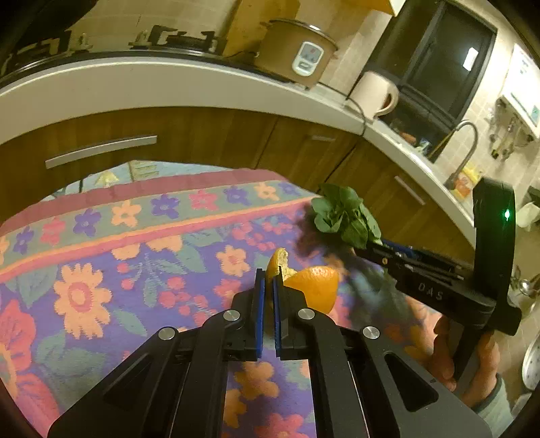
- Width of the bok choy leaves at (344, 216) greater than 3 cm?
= Yes
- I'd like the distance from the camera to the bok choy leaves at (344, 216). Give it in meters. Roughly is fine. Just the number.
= 0.19
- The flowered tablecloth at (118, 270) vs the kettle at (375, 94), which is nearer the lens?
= flowered tablecloth
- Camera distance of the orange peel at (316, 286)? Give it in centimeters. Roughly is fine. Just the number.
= 11
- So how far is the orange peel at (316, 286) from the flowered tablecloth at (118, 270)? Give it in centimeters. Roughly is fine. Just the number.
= 13
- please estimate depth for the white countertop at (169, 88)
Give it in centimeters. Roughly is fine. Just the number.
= 17
